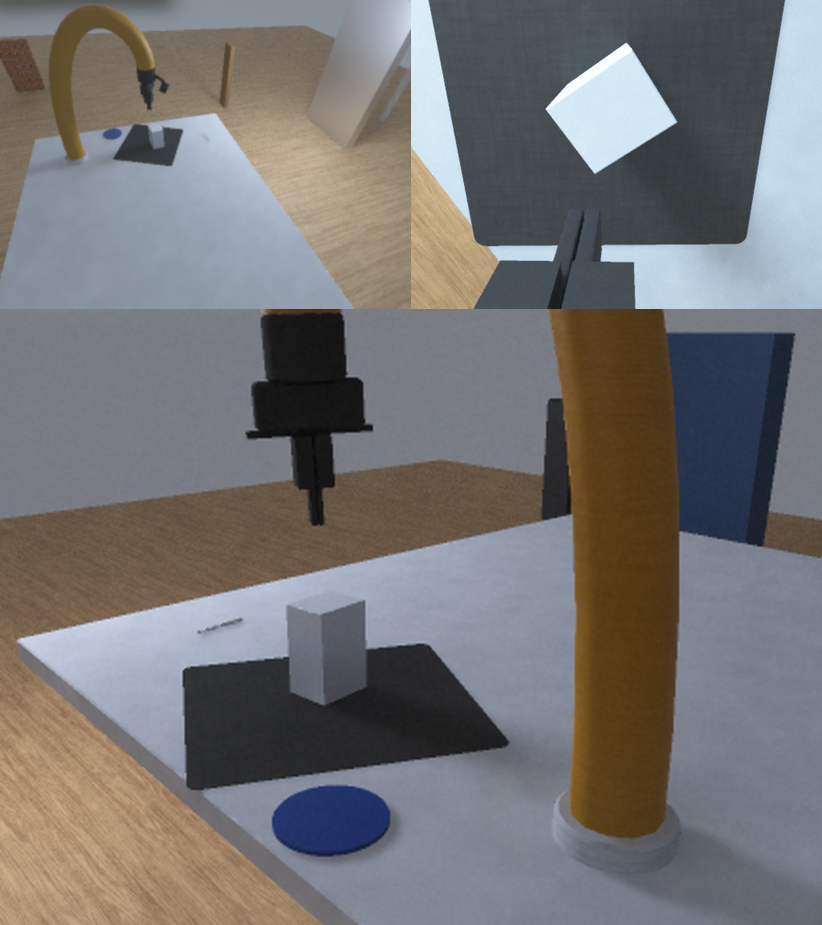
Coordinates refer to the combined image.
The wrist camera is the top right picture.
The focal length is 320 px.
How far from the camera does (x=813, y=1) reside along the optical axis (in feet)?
0.85

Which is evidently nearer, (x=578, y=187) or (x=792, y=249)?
(x=578, y=187)

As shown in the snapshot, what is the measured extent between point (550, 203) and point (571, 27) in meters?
0.16

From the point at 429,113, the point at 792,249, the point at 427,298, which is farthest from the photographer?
the point at 427,298

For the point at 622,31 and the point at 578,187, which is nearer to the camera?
the point at 622,31

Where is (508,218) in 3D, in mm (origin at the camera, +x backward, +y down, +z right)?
(-327, 65, -109)

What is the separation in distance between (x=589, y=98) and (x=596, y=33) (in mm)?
102

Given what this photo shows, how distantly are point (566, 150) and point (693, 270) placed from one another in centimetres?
19.1

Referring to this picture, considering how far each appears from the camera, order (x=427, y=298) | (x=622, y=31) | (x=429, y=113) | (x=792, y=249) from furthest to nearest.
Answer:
(x=427, y=298)
(x=792, y=249)
(x=429, y=113)
(x=622, y=31)

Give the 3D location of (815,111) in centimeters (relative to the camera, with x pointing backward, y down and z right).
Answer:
(-29.0, -3.9, 17.8)

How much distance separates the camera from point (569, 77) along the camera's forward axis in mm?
277

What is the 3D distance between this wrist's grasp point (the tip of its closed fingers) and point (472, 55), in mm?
217

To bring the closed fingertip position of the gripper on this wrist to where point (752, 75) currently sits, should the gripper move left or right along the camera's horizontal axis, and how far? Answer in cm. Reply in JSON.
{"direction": "right", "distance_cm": 12.8}

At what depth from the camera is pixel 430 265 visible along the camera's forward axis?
1.19 metres

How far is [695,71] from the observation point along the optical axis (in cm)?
27.6

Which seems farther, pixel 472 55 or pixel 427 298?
pixel 427 298

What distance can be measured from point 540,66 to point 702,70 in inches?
5.44

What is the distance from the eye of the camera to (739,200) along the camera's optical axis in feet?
1.05

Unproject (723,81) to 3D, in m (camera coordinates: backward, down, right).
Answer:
(-0.279, -0.063, 0.092)

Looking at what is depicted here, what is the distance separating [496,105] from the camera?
28.6 centimetres

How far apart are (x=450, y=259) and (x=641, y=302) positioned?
3.447 ft

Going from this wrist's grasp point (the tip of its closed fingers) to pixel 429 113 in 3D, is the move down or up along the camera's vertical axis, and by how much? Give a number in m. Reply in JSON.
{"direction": "up", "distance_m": 0.065}

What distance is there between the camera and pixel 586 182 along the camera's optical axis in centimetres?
31.3

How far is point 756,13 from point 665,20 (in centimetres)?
7.4

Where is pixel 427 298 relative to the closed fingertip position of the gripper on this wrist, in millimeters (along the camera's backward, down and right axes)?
(-1124, 527, -717)

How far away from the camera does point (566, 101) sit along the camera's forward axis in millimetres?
188

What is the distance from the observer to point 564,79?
0.28m
